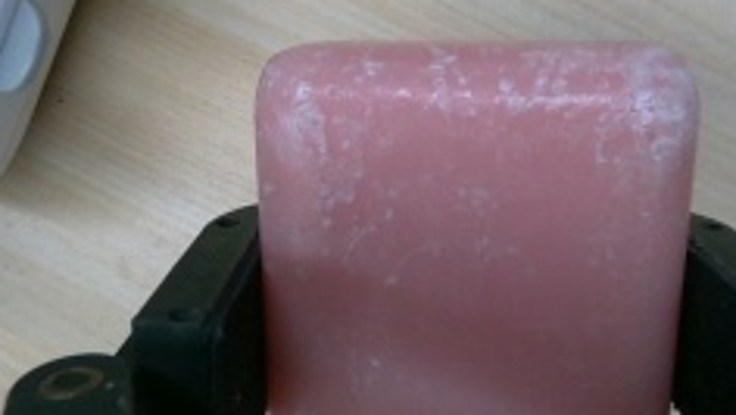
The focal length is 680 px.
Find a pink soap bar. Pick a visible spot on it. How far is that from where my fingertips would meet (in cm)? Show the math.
Where the fingertips would meet: at (457, 251), depth ~ 11.2 cm
Pink soap bar: at (475, 166), depth ~ 7.1 cm
Ahead = object depth - fingertip depth = 7.1 - 11.2 = -4.1 cm
Right of the fingertips ~ -0.1 cm
Down from the fingertips ~ -1.1 cm
Distance = sqrt(ahead**2 + right**2 + down**2) = sqrt((-4.1)**2 + (-0.1)**2 + (-1.1)**2) = 4.2 cm
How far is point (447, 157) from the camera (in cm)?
7.1
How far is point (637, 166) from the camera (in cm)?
6.9
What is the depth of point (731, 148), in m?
0.157
